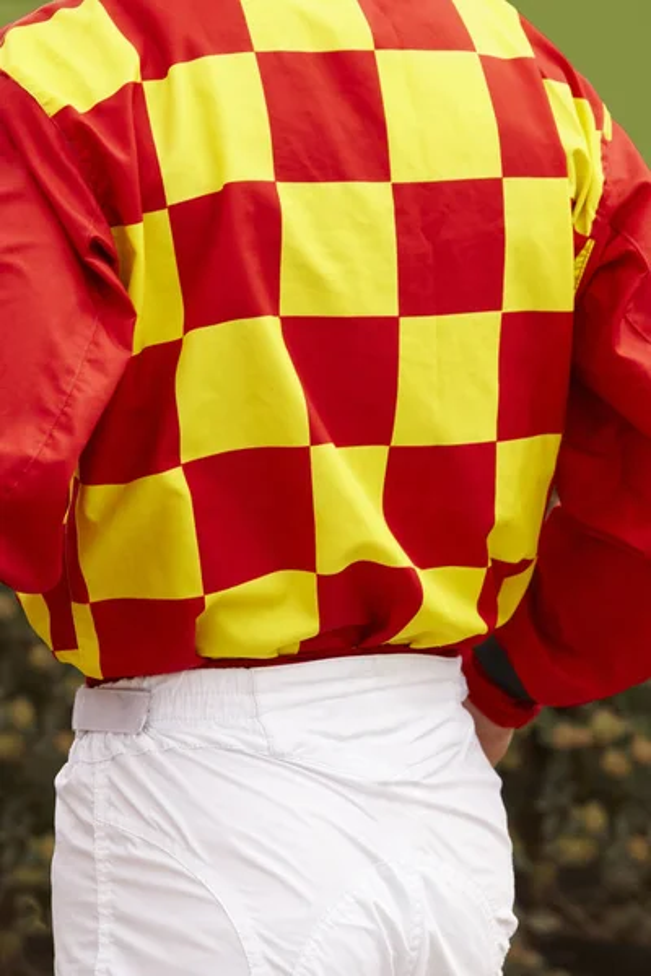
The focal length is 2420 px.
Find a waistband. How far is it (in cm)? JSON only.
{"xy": [266, 690], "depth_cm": 172.5}
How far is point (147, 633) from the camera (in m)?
1.717
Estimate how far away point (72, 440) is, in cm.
156.9
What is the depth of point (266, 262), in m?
1.663
